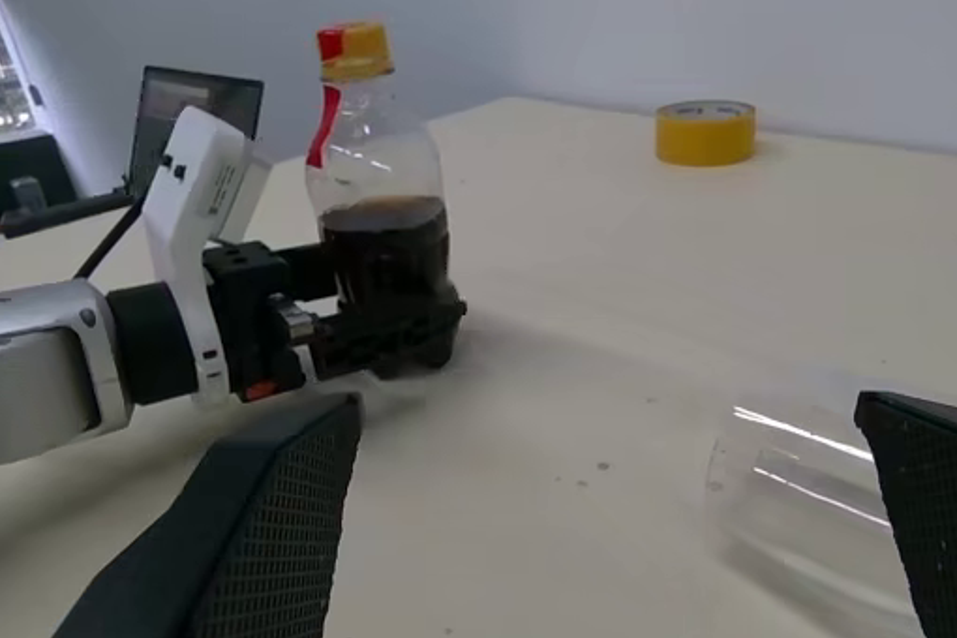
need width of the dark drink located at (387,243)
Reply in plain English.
The dark drink located at (387,243) measures 5.2 centimetres across.
